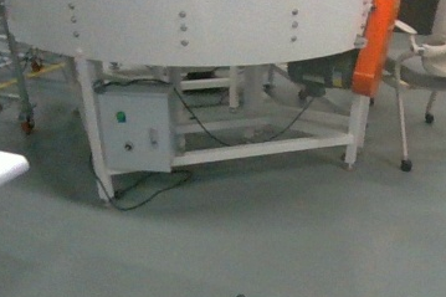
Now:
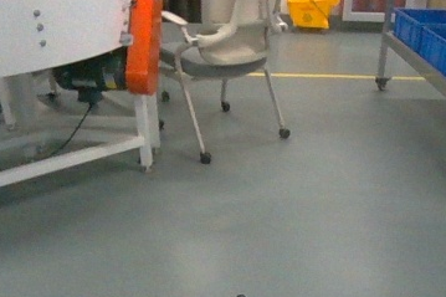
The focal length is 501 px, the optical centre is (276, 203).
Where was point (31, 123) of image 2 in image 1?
[254, 109]
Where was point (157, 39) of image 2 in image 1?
[386, 45]
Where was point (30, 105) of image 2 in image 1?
[256, 92]
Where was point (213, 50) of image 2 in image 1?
[435, 61]
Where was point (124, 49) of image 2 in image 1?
[357, 51]
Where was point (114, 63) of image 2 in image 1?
[344, 64]
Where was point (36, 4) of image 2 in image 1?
[295, 4]
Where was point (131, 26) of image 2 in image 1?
[366, 31]
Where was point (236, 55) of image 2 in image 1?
out of view
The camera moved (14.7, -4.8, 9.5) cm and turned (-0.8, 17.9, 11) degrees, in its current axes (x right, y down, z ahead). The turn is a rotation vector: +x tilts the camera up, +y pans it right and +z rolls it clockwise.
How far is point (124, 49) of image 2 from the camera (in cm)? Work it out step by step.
In image 1: (357, 51)
Lens distortion: small
Without the rotation = (357, 51) rotated by (0.8, -17.9, -11) degrees = (168, 44)
Disparity in x = 168 − 124 = 44 px
Pixels from centre = 168 − 276 = -108 px
Depth = (focal length × move right − pixels from centre × move ahead) / disparity = (501 × 14.7 − (-108) × 9.5) / 44 = (7364.7 − (-1026)) / 44 = 8390.7 / 44 = 190.7 cm
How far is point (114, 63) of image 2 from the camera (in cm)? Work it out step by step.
In image 1: (344, 64)
Lens distortion: small
Without the rotation = (344, 64) rotated by (0.8, -17.9, -11) degrees = (158, 59)
Disparity in x = 158 − 114 = 44 px
Pixels from centre = 158 − 276 = -118 px
Depth = (focal length × move right − pixels from centre × move ahead) / disparity = (501 × 14.7 − (-118) × 9.5) / 44 = (7364.7 − (-1121)) / 44 = 8485.7 / 44 = 192.9 cm
